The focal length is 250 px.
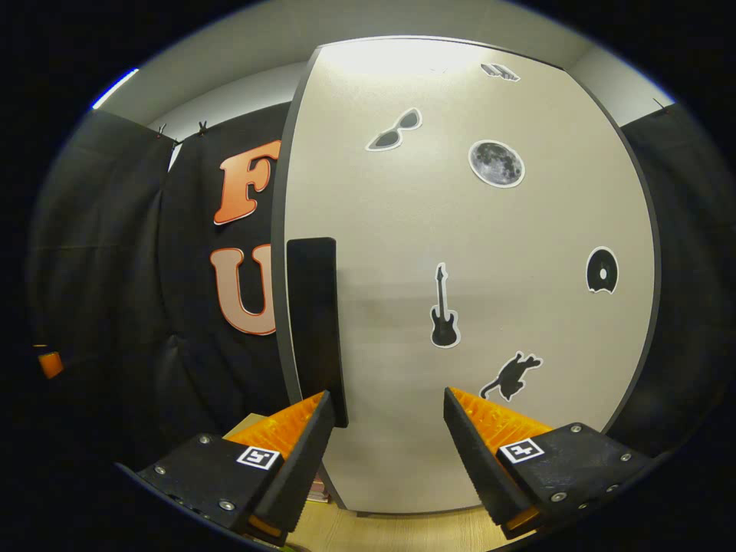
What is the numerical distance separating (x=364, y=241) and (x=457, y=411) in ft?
0.459

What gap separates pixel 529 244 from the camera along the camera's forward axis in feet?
0.514

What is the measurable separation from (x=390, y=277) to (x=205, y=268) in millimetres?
830

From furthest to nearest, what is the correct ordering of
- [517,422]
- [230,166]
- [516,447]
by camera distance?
[230,166]
[517,422]
[516,447]

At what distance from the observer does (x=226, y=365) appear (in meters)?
0.774

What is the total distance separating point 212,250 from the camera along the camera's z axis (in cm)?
73.6

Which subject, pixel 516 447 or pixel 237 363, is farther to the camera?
pixel 237 363

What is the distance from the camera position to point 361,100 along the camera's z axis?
168 mm

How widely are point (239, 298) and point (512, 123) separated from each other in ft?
2.747

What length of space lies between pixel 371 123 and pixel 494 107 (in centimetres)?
11.7

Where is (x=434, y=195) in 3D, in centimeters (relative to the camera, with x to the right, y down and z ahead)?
(4.8, -6.7, 16.6)

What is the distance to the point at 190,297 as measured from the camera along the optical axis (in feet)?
2.418

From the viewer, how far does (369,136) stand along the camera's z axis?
0.170m

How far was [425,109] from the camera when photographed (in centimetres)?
16.2

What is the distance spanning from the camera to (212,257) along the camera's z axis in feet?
2.411

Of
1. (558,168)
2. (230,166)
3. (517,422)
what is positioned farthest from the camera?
(230,166)

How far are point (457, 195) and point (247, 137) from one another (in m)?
0.947

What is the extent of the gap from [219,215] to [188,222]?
0.163 m

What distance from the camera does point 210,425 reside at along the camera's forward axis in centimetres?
62.7

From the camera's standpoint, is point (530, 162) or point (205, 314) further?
point (205, 314)

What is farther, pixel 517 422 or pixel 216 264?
pixel 216 264

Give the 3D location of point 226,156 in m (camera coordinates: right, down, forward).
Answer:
(-0.556, -0.529, 0.732)

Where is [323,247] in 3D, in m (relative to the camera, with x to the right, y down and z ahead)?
(-0.025, -0.018, 0.136)
